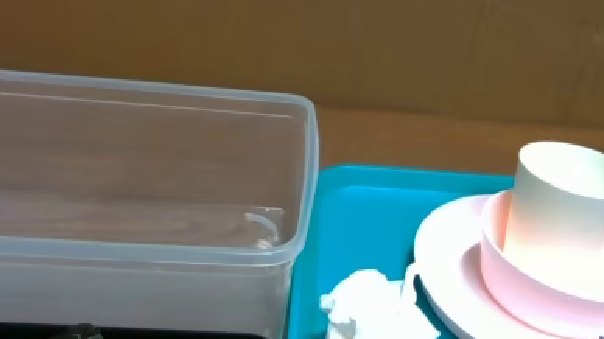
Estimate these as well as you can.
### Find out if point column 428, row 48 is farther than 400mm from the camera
yes

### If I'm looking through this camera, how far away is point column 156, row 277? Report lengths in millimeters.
Somewhere near 241mm.

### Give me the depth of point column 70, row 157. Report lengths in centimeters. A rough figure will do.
It's roughly 41cm from the lens.

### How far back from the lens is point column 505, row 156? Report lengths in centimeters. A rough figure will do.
It's 53cm away.

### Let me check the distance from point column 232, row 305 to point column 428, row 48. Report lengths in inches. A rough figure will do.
~17in

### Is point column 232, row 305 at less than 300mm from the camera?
yes

